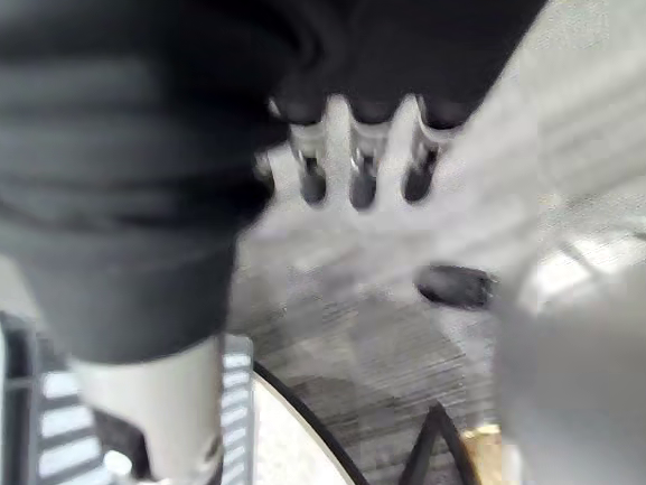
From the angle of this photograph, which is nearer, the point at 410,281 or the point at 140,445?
the point at 140,445

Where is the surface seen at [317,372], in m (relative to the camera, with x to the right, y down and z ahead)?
(-0.011, 0.264, 0.671)

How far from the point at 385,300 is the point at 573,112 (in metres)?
0.448

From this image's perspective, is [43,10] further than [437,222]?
No

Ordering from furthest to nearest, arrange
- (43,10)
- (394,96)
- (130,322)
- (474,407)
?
(474,407)
(394,96)
(130,322)
(43,10)

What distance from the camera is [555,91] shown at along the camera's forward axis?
60.2 centimetres

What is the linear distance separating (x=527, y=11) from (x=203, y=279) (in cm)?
8.7

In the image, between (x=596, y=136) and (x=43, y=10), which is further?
(x=596, y=136)

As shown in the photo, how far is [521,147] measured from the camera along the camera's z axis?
0.603 meters

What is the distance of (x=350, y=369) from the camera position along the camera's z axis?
0.647 m

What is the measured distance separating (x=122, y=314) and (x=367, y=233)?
0.626 m

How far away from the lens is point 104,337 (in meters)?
0.059

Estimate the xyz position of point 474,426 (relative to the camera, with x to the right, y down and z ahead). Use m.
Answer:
(0.254, 0.309, 0.560)

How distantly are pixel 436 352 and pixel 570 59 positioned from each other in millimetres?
554

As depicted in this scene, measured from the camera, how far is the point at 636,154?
54.9 centimetres

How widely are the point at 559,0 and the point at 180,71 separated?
0.822 m

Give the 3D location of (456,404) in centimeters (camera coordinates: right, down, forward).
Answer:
(22.9, 28.0, 57.4)

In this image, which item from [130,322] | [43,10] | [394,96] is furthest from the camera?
[394,96]

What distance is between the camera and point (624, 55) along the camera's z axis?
0.580 metres

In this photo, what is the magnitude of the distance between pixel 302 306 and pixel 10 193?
66.6cm

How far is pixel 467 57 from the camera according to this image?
79mm

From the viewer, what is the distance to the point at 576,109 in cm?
58.8

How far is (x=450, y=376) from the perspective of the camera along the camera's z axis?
1.916ft
